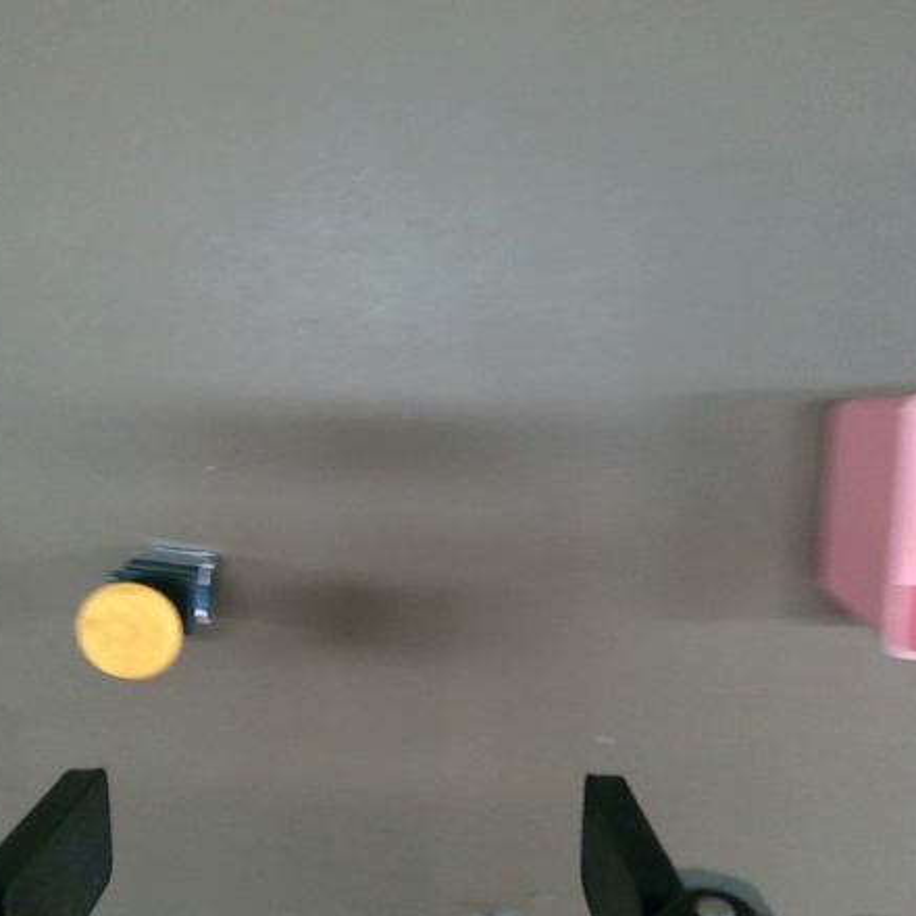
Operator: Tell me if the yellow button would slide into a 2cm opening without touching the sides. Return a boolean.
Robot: False
